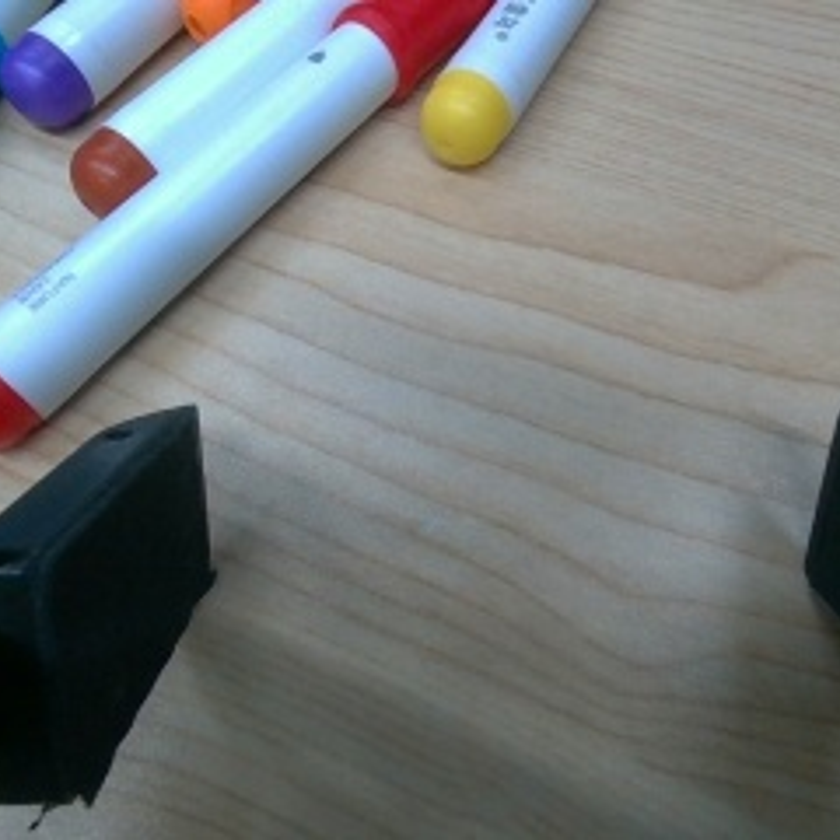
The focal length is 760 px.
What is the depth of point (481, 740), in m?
0.093
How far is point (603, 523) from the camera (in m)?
0.105
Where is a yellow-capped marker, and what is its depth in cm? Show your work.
Position in the image: (491, 78)
Edges: (466, 45), (534, 94)
Apparent size = √((534 - 466)² + (94 - 45)²) = 84 px
Real size ≈ 1.4 cm
Depth = focal length · real size / apparent size = 760 · 1.4 / 84 = 12.7 cm
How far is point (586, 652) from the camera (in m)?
0.097
